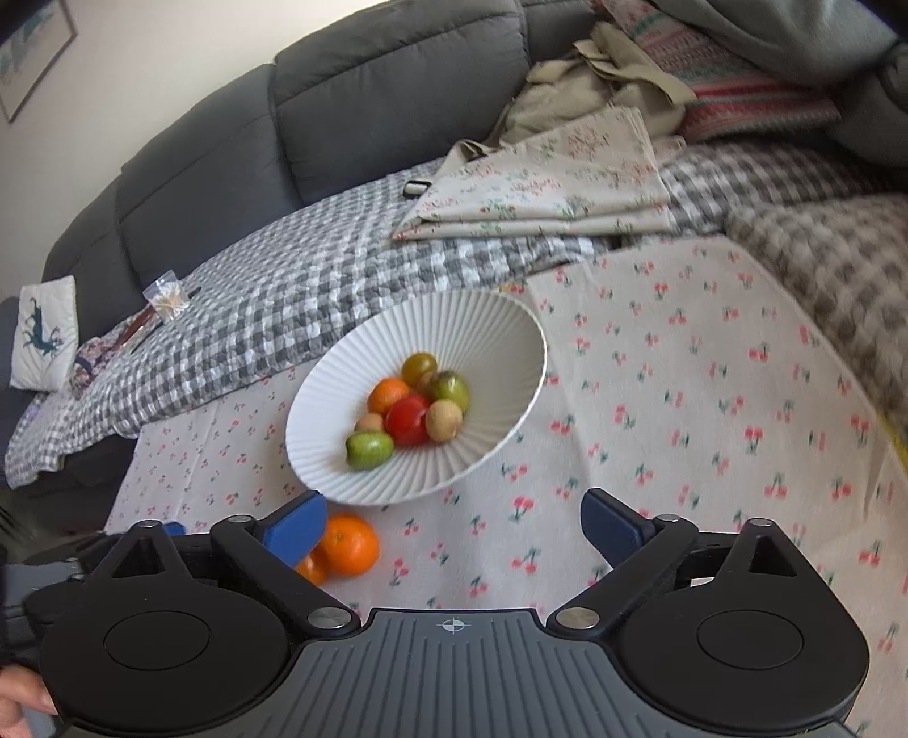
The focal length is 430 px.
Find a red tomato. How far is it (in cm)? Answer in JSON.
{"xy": [404, 421], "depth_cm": 30.1}
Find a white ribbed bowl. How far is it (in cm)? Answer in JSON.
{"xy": [483, 336], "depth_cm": 34.4}
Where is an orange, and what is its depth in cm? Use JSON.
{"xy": [351, 549], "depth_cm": 24.5}
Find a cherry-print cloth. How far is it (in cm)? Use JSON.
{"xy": [695, 395], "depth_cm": 25.5}
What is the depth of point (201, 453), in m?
0.43
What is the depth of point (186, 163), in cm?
80.2
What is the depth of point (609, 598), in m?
0.06
